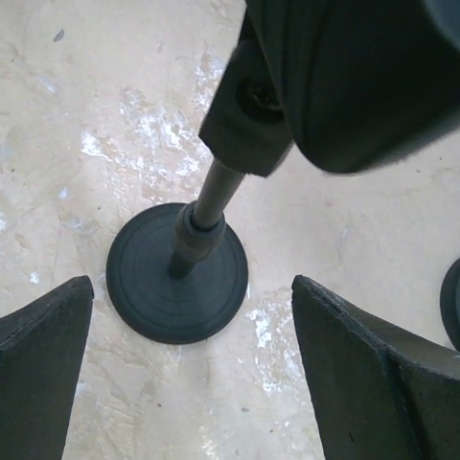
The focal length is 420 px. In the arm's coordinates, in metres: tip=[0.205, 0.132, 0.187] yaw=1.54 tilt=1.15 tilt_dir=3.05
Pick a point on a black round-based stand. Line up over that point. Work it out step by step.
Black round-based stand: at (176, 310)
Where the gripper would land: (163, 345)
Error right in the image ≈ 0.009 m
Error up in the image ≈ 0.025 m
Image right, in the arm's axes = (cos(yaw), sin(yaw)) = (cos(1.54), sin(1.54)) = (0.031, 1.000)
Image up, in the arm's axes = (-sin(yaw), cos(yaw)) = (-1.000, 0.031)
Move = error right · image right + error up · image up = 0.009 · (0.031, 1.000) + 0.025 · (-1.000, 0.031) = (-0.025, 0.010) m
New position = tip + move = (0.205, 0.132) + (-0.025, 0.010) = (0.180, 0.142) m
Distance to move = √((-0.025)² + 0.010²) = 0.027 m
Lined up before moving (within 0.02 m)? 0.027 ≥ 0.02, so no
